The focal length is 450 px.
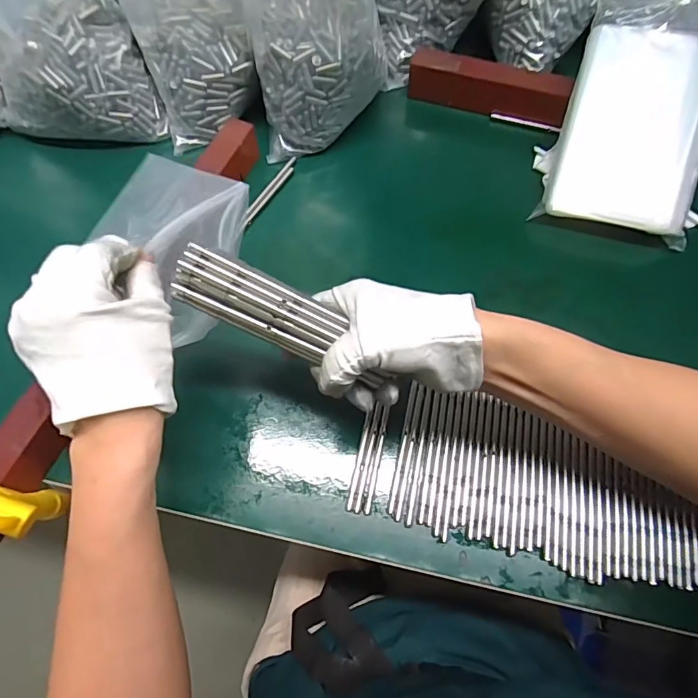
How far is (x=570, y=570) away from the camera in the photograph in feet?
0.976

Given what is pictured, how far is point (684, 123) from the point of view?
38.2 centimetres

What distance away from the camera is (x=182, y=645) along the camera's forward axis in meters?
0.265

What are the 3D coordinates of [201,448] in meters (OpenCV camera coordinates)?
(-0.113, 0.077, 0.348)

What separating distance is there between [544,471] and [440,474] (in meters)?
0.076

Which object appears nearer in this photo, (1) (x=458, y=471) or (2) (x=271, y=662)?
(1) (x=458, y=471)

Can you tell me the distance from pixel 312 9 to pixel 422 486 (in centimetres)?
40.9

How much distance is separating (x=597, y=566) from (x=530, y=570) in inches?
1.70

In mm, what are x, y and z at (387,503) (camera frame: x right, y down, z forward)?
(29, 113, 326)

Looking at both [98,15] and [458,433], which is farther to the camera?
[98,15]

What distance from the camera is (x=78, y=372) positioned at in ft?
0.762

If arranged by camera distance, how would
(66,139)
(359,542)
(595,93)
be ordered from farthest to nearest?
(66,139) > (595,93) > (359,542)

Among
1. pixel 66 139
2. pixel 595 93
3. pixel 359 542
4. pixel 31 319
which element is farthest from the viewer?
pixel 66 139

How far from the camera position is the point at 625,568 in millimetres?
295

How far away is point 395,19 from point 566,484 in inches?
18.38

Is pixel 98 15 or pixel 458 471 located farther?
pixel 98 15

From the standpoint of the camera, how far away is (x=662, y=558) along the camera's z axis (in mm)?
295

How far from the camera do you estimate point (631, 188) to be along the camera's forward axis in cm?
39.3

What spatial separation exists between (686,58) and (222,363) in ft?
1.556

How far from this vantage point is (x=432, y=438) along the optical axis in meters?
0.342

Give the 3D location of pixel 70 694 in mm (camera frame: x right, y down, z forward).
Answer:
(-143, 177, 227)

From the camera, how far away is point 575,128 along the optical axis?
0.397 metres

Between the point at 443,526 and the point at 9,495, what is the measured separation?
0.284m
